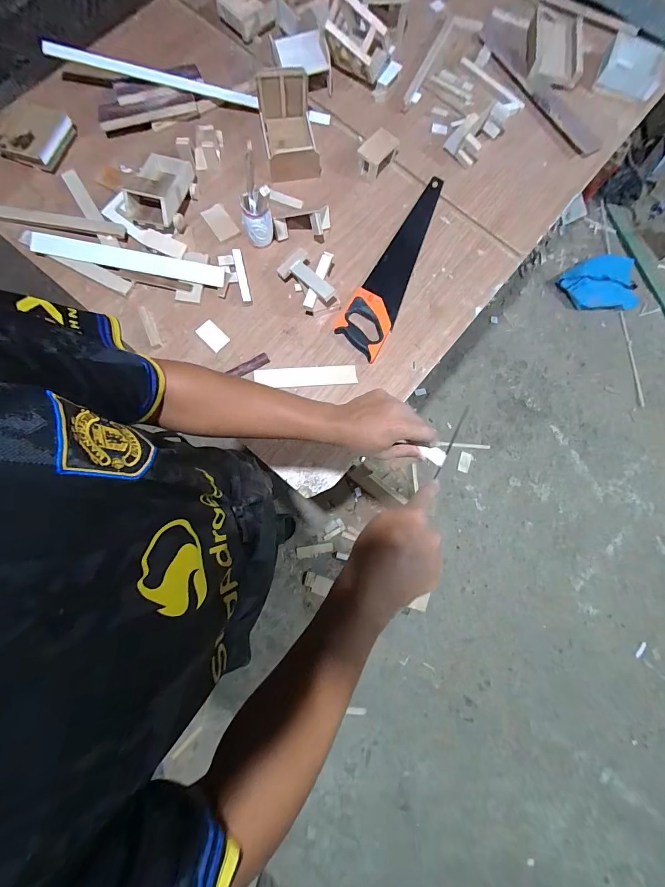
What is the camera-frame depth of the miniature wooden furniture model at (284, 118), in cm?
82.9
